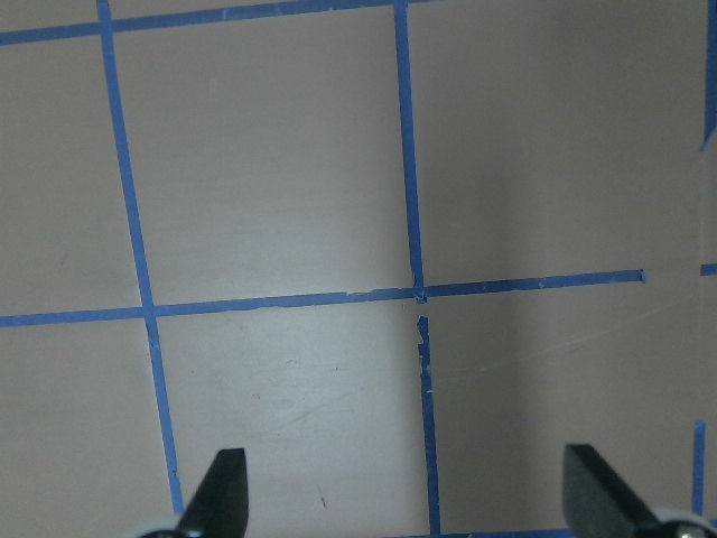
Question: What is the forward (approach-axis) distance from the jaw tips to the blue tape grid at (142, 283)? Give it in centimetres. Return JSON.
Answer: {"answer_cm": 29.7}

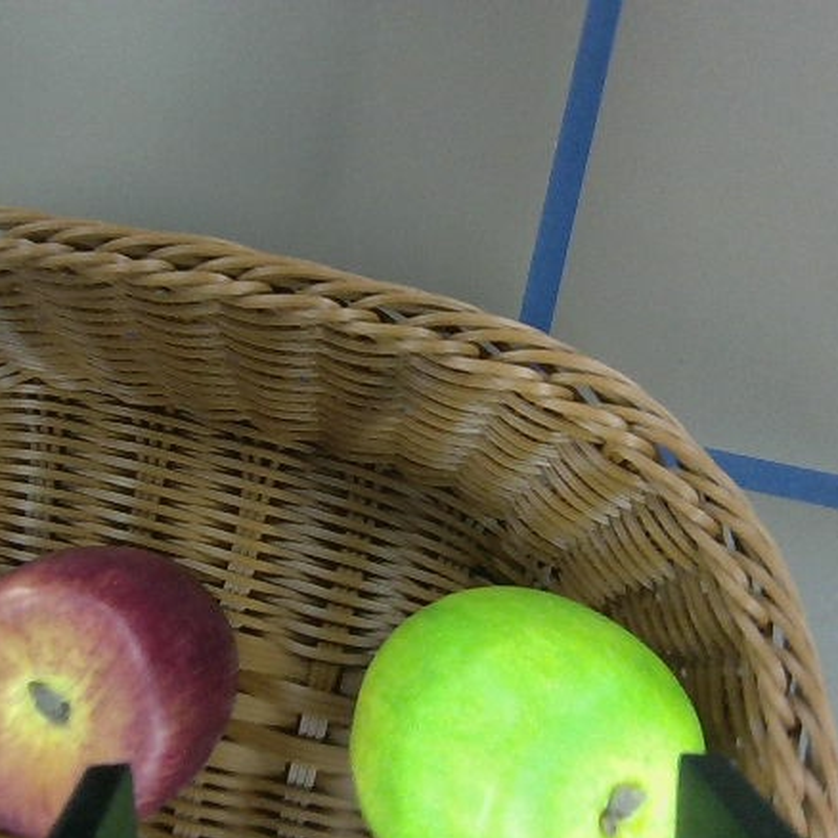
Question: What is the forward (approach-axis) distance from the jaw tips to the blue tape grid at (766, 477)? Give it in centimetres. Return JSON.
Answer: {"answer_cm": 10.6}

